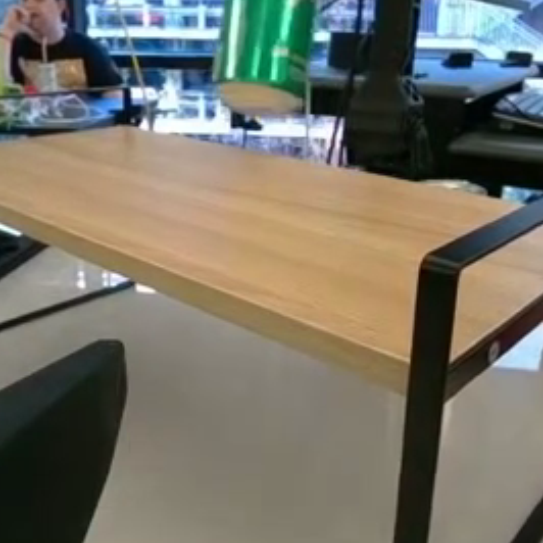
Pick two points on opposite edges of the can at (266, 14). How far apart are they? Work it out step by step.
Physical size ≈ 6.3 cm
Edge pixels: (222, 10), (316, 20)
Size in the image = √((316 − 222)² + (20 − 10)²) = 95 px
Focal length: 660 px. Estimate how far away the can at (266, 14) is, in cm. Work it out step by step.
Depth = focal length × physical size ÷ size in the image = 660 × 6.3 ÷ 95 = 43.8 cm
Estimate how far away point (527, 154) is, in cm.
94.0
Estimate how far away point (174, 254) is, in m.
0.28
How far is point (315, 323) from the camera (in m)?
0.21
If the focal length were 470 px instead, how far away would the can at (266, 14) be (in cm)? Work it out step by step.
Depth = focal length × physical size ÷ size in the image = 470 × 6.3 ÷ 95 = 31.2 cm
